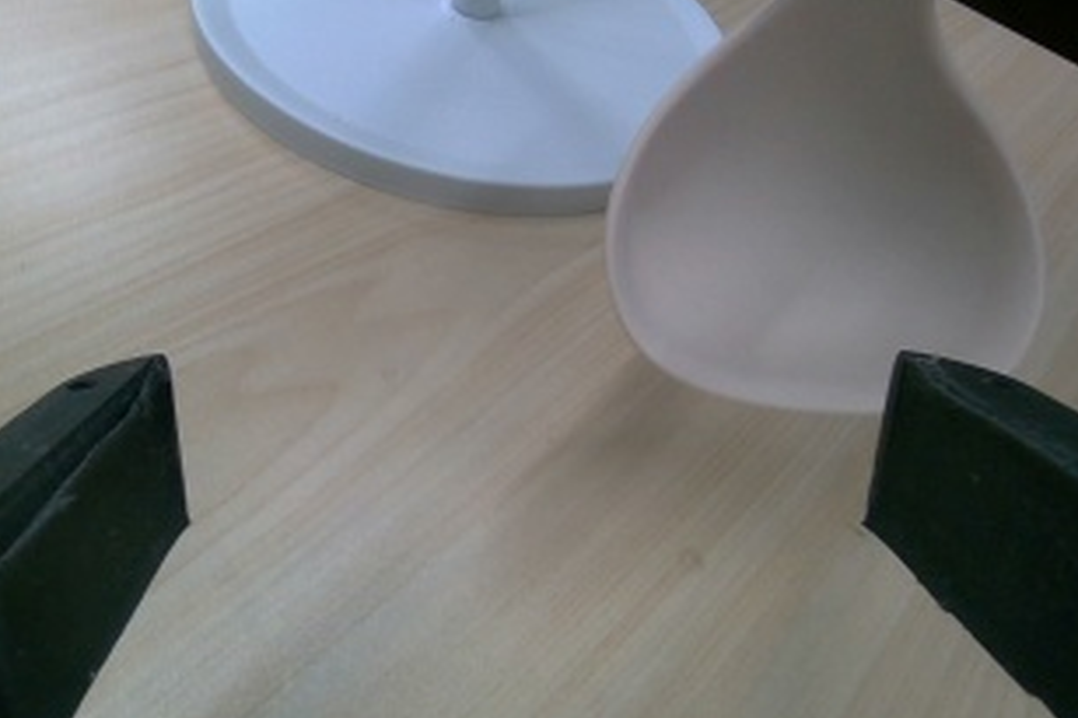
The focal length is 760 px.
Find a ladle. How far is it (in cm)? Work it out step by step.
Location: (824, 239)
Edges: (760, 14), (863, 410)
Size in the image = √((863 - 760)² + (410 - 14)²) = 409 px
True size ≈ 8.2 cm
Depth = focal length × true size / size in the image = 760 × 8.2 / 409 = 15.2 cm
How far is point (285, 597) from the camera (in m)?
0.156
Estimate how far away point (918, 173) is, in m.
0.151
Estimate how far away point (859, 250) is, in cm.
15.8
